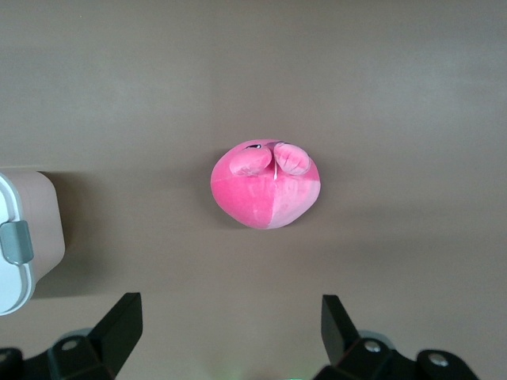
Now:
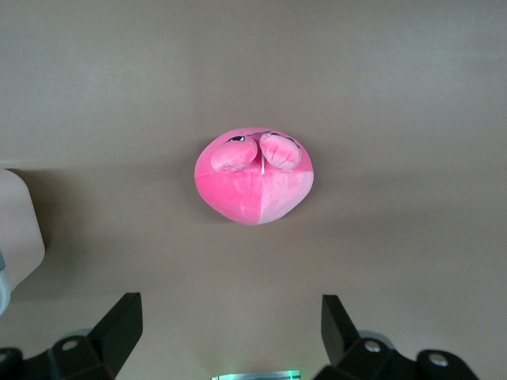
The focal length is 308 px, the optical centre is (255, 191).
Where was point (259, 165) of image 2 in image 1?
[272, 172]
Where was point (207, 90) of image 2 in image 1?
[225, 106]
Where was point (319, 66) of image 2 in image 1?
[327, 87]
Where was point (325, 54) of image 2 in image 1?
[333, 77]
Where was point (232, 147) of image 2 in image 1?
[250, 153]
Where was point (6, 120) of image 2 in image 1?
[41, 127]
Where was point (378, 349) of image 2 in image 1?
on the gripper
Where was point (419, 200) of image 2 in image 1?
[419, 213]
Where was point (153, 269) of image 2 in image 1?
[165, 271]
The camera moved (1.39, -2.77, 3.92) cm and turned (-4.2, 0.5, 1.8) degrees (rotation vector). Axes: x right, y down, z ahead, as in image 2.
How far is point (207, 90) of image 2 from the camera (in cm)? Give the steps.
In image 1: (225, 106)
Lens distortion: small
With the camera's turn undone = (225, 106) rotated by (4.2, -0.5, -1.8) degrees = (218, 82)
Parallax in x = 218 − 207 = 11 px
Pixels from centre = 218 − 255 = -37 px
Depth = (focal length × move right − pixels from centre × move ahead) / parallax = (308 × 1.39 − (-37) × 3.92) / 11 = (428.12 − (-145.04)) / 11 = 573.16 / 11 = 52.1 cm
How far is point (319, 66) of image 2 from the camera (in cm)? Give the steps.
In image 1: (327, 87)
Lens distortion: small
With the camera's turn undone = (327, 87) rotated by (4.2, -0.5, -1.8) degrees = (322, 59)
Parallax in y = 59 − 66 = -7 px, too small to triangulate
Depth ≈ 51.4 cm
